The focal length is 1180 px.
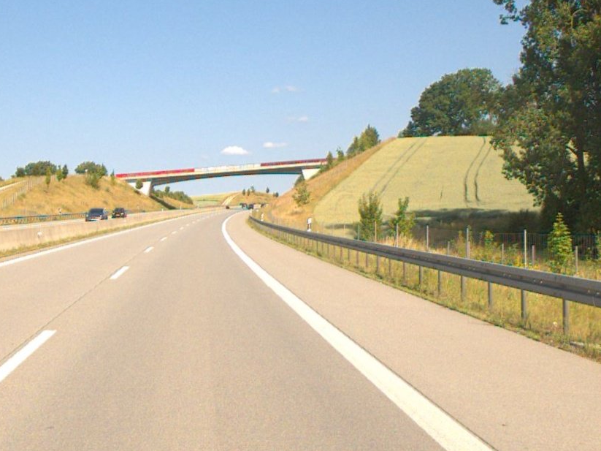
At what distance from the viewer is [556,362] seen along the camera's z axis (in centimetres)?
1286

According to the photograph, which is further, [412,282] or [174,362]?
[412,282]

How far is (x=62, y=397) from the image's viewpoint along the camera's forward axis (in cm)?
971

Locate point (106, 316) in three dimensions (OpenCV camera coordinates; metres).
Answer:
(-2.85, 1.29, 17.26)

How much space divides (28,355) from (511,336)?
6.33 m

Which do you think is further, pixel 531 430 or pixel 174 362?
pixel 174 362

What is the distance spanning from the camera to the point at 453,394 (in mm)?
10300

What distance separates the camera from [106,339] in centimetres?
1423

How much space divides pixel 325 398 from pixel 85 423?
223 centimetres

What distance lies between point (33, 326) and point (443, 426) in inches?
326

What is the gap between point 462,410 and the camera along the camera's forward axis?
950 cm

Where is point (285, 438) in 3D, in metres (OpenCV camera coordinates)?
(-0.11, 1.41, 8.24)

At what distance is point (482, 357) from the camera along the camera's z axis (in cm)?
1307

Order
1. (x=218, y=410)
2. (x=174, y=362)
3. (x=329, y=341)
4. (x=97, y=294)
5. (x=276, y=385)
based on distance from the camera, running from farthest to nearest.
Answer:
(x=97, y=294), (x=329, y=341), (x=174, y=362), (x=276, y=385), (x=218, y=410)

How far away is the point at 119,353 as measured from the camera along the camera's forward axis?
42.1 feet

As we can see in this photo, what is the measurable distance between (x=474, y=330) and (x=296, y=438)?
8.26 m

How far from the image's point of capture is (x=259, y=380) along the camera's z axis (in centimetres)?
1086

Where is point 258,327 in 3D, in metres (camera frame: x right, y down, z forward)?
(-0.58, 1.32, 16.11)

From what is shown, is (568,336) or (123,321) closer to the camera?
(568,336)

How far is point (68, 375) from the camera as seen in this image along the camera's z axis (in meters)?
11.1

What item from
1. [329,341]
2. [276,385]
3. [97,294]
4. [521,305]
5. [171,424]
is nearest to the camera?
[171,424]

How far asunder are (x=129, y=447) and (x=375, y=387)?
11.3ft

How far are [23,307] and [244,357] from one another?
22.5 feet
